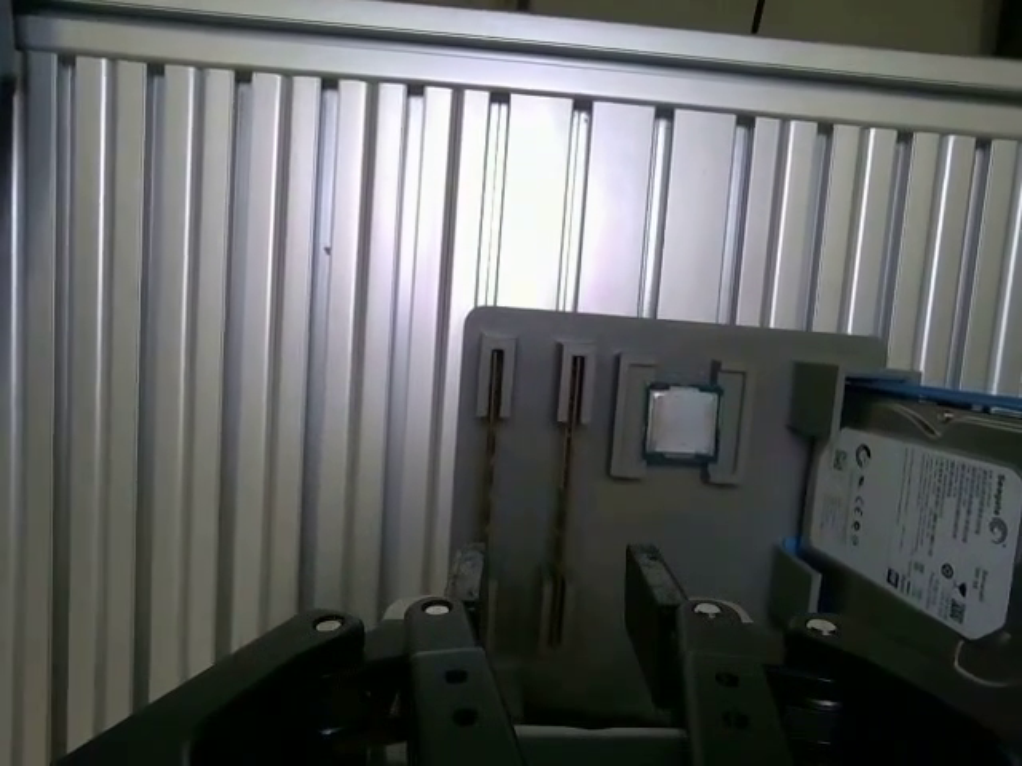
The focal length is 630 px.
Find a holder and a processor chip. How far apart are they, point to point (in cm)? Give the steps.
Holder: at (767, 527), depth ~ 30.7 cm
Processor chip: at (681, 425), depth ~ 29.1 cm
Gap across the image ~ 6.9 cm
Depth gap = 30.7 - 29.1 = 1.6 cm
Total distance = sqrt(gap across the image**2 + depth gap**2) = sqrt(6.9**2 + 1.6**2) = 7.1 cm
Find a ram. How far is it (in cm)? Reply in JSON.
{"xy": [569, 479], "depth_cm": 29.8}
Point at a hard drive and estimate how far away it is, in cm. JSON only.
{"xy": [911, 527], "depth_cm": 23.1}
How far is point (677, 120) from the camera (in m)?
0.297
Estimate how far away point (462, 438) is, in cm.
29.9
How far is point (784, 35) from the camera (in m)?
0.298
